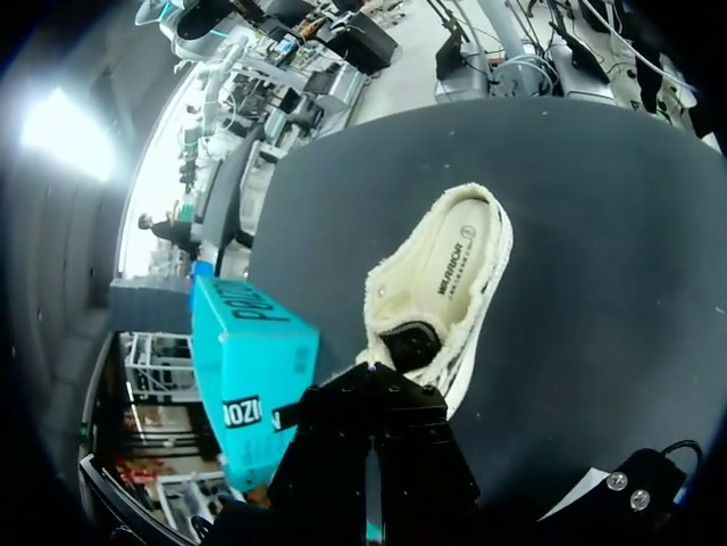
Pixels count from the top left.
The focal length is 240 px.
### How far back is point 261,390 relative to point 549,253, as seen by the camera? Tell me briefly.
I'd say 12.8 cm.

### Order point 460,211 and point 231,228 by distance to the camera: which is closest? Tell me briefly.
Looks like point 460,211.

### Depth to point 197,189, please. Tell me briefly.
About 316.9 cm from the camera.

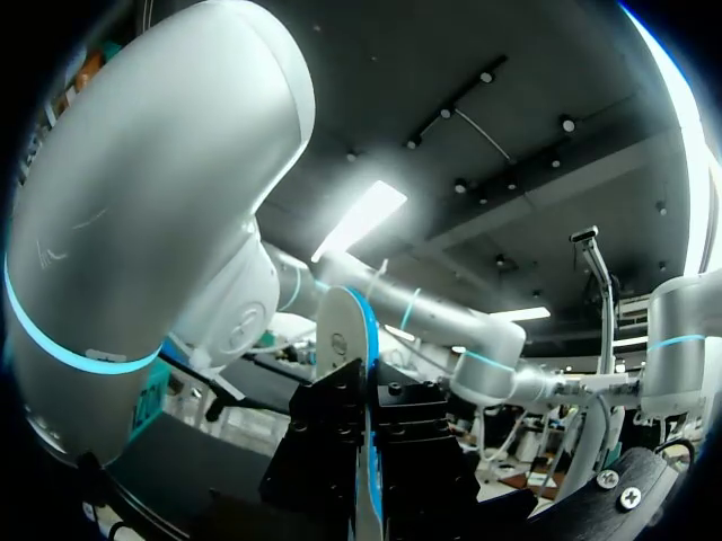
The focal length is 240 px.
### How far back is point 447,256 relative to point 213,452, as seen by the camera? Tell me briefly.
I'd say 262.4 cm.

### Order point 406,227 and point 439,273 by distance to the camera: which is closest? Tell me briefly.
Looks like point 406,227.

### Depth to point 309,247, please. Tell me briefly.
About 386.2 cm from the camera.

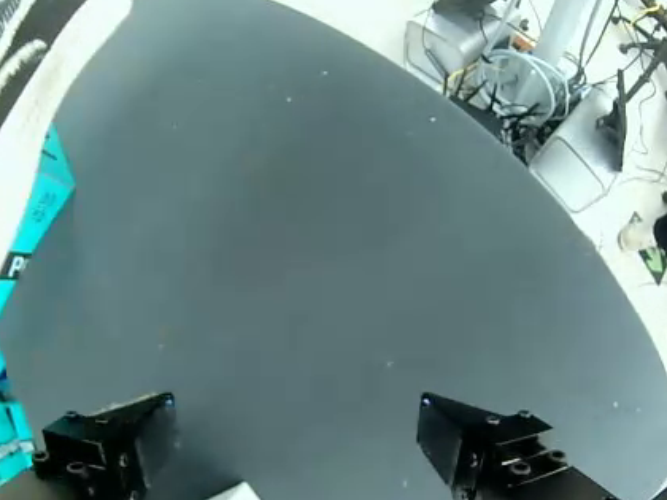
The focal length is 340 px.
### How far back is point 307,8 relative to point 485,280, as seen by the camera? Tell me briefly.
I'd say 110.8 cm.

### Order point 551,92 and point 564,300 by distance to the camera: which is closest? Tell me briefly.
Looks like point 564,300.

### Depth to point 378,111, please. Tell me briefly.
About 31.0 cm from the camera.

